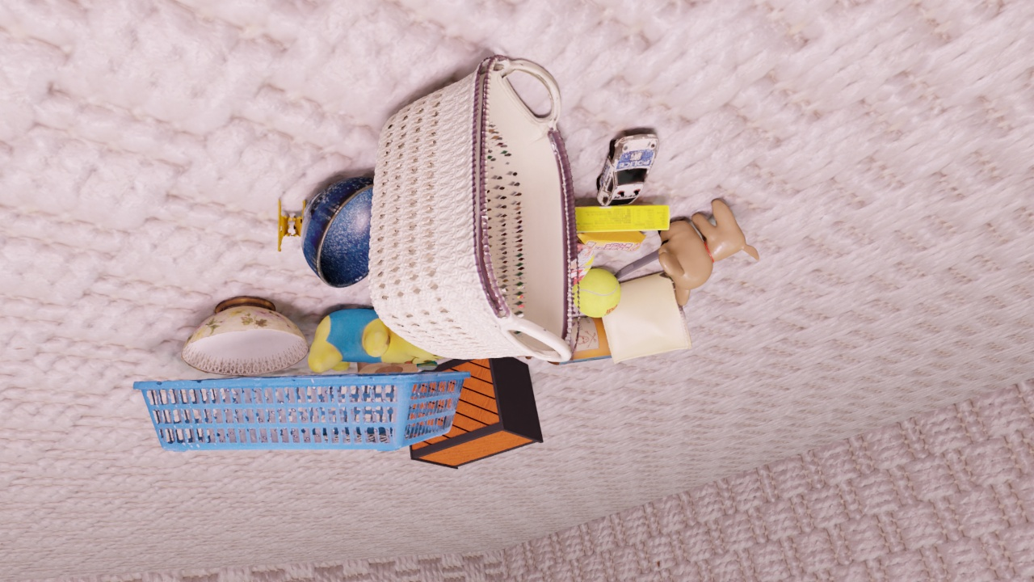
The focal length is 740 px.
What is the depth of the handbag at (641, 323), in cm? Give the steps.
Endpoints: (604, 330), (682, 310)
True size ≈ 11.3 cm
Apparent size = √((682 - 604)² + (330 - 310)²) = 81 px
Distance from the camera = focal length · true size / apparent size = 740 · 11.3 / 81 = 103.2 cm
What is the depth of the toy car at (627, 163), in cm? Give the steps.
Endpoints: (647, 129), (620, 205)
True size ≈ 8.3 cm
Apparent size = √((647 - 620)² + (205 - 129)²) = 81 px
Distance from the camera = focal length · true size / apparent size = 740 · 8.3 / 81 = 75.8 cm
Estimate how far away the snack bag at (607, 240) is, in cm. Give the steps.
Endpoints: (578, 239), (644, 239)
True size ≈ 8.1 cm
Apparent size = 644 - 578 = 66 px
Distance from the camera = focal length · true size / apparent size = 740 · 8.1 / 66 = 90.8 cm
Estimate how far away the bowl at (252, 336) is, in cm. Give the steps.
Endpoints: (183, 347), (308, 347)
True size ≈ 15.4 cm
Apparent size = 308 - 183 = 125 px
Distance from the camera = focal length · true size / apparent size = 740 · 15.4 / 125 = 91.2 cm
